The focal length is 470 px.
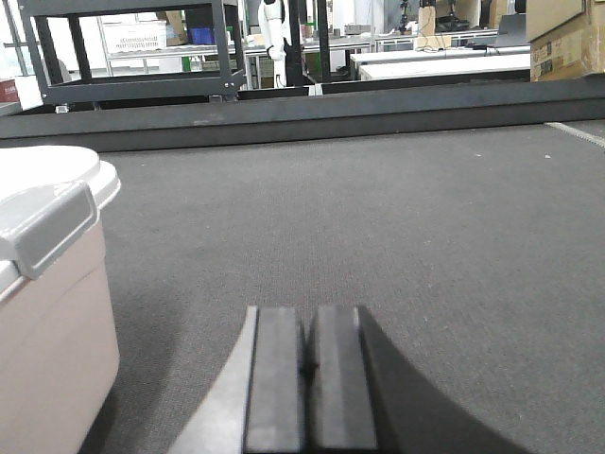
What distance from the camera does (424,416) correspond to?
72mm

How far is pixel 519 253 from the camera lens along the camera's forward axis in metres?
0.439

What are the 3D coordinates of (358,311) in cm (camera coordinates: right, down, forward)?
(1.2, 2.3, 10.7)

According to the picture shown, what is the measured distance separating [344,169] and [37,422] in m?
0.558

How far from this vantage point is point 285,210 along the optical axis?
0.587 meters

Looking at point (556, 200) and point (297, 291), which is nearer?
point (297, 291)

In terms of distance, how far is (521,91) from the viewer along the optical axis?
34.42 inches

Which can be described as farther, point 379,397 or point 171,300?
point 171,300

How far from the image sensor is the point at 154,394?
0.308m

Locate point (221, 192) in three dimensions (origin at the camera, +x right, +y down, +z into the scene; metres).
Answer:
(-0.120, -0.029, 0.671)

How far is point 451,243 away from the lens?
18.45 inches

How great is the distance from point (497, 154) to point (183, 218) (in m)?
0.474

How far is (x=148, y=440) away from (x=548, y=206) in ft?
1.521

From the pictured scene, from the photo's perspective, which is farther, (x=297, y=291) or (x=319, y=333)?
(x=297, y=291)

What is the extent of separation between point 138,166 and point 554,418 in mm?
762

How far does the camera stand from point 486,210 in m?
0.536

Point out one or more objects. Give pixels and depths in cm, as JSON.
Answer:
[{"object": "brown cardboard box", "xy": [567, 37], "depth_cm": 89.0}, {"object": "grey latch handle", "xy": [47, 227], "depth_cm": 20.0}]

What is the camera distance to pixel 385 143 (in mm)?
856
